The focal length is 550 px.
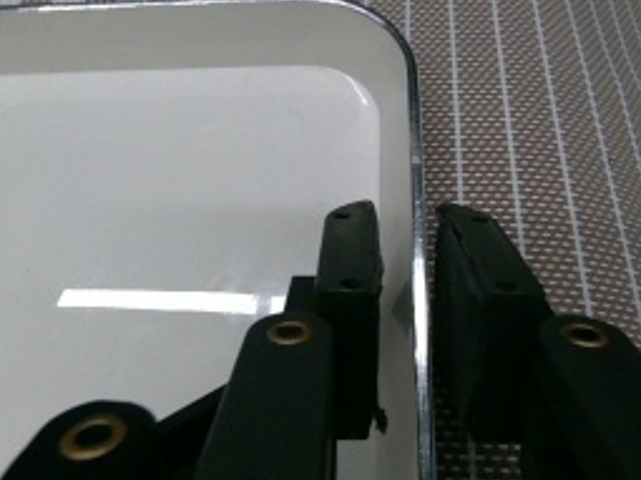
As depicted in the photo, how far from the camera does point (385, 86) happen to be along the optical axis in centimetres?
13.3

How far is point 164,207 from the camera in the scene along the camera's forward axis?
0.138 meters

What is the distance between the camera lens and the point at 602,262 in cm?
11.7

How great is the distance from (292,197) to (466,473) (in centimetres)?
6.7

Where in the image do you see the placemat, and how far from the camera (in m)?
(559, 119), 0.137 m

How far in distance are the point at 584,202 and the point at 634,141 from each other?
0.104 feet

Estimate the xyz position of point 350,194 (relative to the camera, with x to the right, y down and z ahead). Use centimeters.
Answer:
(0.7, -1.0, 12.3)

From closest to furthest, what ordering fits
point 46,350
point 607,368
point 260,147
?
point 607,368
point 46,350
point 260,147

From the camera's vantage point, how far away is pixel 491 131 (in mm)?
136

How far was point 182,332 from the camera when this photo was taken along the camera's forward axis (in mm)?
121

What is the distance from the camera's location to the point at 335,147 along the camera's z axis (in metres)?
0.133

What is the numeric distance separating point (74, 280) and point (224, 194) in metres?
0.040

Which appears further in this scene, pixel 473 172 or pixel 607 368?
pixel 473 172

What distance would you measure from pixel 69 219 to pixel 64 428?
0.093 m

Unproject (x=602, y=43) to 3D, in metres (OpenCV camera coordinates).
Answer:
(0.086, -0.060, 0.158)

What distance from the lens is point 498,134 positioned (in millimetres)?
135

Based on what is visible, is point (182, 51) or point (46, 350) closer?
point (46, 350)

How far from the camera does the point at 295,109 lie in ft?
0.470
